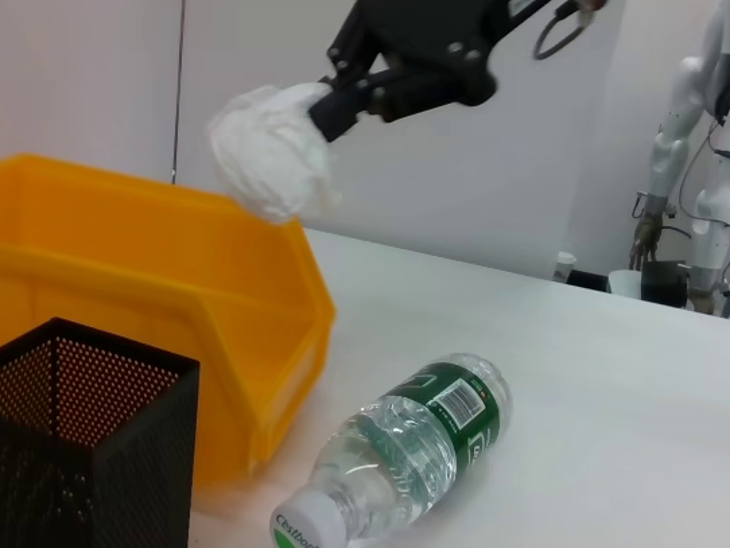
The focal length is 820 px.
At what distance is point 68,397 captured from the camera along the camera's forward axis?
0.35m

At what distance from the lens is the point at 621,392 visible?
0.59 meters

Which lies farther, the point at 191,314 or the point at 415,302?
the point at 415,302

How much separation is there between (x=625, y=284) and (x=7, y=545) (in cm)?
207.5

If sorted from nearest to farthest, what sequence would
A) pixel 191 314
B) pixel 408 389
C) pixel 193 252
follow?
1. pixel 191 314
2. pixel 408 389
3. pixel 193 252

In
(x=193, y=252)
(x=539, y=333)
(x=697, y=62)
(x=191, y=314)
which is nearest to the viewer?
(x=191, y=314)

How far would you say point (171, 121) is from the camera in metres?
0.81

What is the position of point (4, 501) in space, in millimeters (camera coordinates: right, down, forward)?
(-125, 79, 281)

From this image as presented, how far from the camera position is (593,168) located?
7.681 ft

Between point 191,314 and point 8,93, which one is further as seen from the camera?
point 8,93

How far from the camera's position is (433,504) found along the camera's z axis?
16.15 inches

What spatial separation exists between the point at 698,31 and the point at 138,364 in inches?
84.22

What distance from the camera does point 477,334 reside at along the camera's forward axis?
2.129 ft

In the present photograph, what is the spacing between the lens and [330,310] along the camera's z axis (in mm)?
499

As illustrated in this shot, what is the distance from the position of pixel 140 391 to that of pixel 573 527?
244 mm

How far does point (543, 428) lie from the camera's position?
530 millimetres

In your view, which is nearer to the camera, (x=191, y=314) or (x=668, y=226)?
(x=191, y=314)

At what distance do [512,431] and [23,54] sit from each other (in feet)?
1.35

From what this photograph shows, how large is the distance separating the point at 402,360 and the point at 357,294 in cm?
11.4

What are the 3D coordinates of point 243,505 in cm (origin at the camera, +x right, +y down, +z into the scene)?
(-6.2, 11.8, 41.5)

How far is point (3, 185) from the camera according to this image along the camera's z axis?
488 millimetres

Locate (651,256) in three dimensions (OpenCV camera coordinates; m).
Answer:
(0.758, -0.046, 2.225)

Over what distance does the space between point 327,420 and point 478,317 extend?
220 mm
